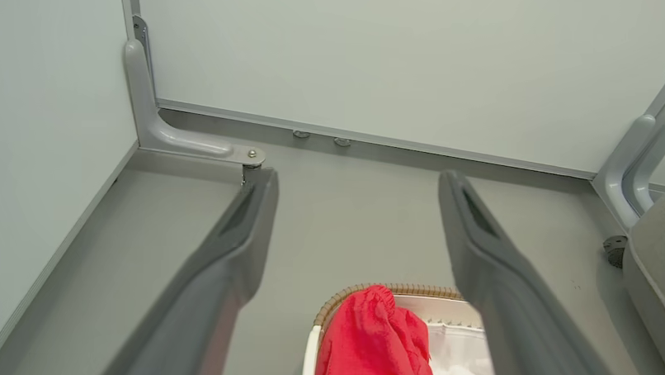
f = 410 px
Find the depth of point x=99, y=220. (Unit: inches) approximately 26.0 inches
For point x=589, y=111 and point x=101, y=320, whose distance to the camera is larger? point x=589, y=111
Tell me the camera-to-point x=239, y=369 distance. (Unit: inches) approximately 20.9 inches
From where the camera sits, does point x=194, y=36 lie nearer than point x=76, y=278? no
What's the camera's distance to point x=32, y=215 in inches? approximately 17.7 inches
